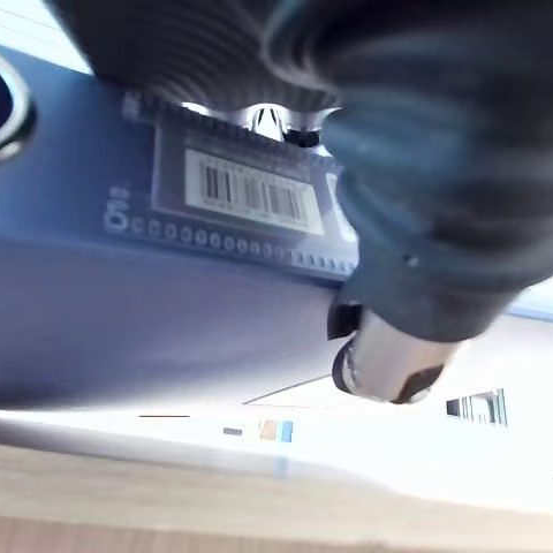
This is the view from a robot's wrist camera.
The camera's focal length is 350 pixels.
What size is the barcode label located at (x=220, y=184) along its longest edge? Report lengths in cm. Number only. 3.3
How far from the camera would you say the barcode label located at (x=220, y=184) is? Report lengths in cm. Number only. 8.2
